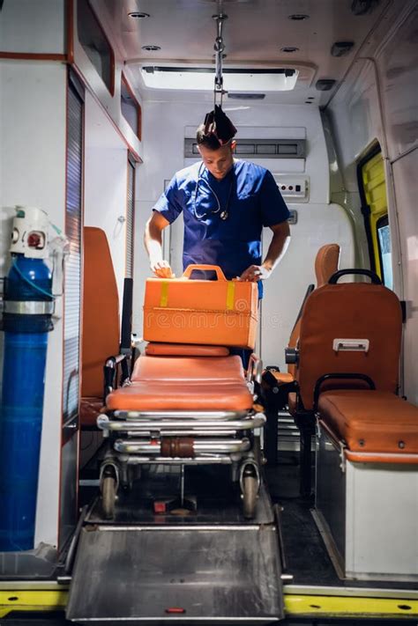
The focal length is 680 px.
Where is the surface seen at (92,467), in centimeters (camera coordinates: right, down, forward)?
(-88, 116, 509)

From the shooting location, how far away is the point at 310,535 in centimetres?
380

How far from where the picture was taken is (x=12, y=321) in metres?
3.20

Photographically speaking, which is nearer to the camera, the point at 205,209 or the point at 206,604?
the point at 206,604

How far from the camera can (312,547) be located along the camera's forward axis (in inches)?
143

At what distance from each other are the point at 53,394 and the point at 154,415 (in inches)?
22.7

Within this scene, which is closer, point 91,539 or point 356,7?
point 91,539

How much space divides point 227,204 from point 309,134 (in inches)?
105

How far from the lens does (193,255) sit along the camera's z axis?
15.8 ft

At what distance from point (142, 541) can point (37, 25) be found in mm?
2499

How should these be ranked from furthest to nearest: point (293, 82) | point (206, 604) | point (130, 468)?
1. point (293, 82)
2. point (130, 468)
3. point (206, 604)

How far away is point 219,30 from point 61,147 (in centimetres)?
177

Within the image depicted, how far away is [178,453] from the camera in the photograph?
10.4 ft

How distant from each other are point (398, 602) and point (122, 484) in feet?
4.90

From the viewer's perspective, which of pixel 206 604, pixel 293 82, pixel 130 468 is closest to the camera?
pixel 206 604

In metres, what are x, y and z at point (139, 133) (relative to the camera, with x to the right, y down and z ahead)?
(-0.71, -1.83, 6.91)

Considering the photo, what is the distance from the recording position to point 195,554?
3.06 metres

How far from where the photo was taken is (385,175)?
502 cm

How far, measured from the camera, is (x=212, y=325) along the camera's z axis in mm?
4145

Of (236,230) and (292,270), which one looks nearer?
(236,230)

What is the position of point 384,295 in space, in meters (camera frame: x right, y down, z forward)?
(1.09, -0.11, 4.21)

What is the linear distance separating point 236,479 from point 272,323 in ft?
11.2

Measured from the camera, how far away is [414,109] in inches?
171
